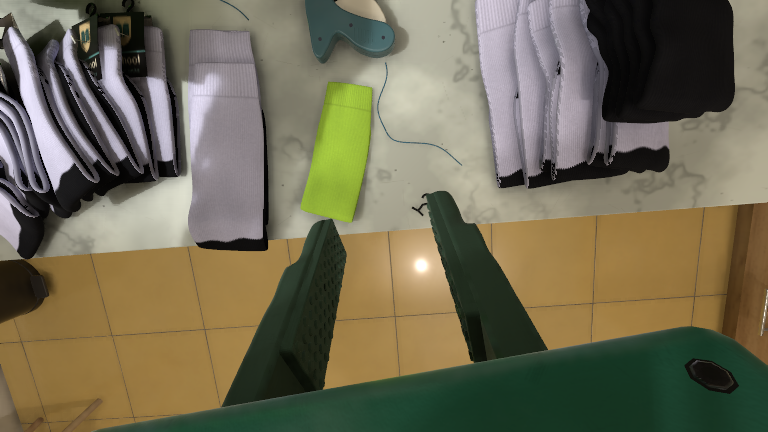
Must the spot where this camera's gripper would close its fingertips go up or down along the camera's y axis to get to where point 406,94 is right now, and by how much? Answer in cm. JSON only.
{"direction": "up", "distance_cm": 14.4}

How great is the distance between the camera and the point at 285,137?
13.90 inches

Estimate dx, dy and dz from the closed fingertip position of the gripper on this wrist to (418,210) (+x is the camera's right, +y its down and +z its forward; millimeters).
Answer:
(44, -7, 217)

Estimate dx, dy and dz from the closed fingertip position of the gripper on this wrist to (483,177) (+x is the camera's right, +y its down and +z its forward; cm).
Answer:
(12.4, -4.7, 21.2)

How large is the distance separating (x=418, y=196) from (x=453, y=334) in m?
1.018

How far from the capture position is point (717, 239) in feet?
3.664

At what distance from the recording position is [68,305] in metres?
1.204

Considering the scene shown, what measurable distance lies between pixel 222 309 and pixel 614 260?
159.9 cm

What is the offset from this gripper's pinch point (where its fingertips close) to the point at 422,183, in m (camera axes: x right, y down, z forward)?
(0.048, -0.040, 0.214)

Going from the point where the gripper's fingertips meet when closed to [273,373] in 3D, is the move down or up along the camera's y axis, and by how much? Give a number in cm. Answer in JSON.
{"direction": "down", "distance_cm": 3.8}

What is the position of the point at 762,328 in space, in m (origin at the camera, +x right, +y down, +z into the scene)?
(1.289, 0.383, 0.979)

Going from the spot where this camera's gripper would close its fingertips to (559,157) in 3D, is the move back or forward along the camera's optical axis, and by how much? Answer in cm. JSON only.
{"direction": "forward", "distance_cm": 15.3}

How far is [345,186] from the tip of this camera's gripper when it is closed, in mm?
212

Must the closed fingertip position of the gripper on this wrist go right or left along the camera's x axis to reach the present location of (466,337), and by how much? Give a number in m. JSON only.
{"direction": "right", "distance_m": 0.021}

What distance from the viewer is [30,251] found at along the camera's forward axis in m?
0.368

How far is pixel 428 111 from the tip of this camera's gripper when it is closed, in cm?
24.1

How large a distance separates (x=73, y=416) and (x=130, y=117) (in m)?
1.796
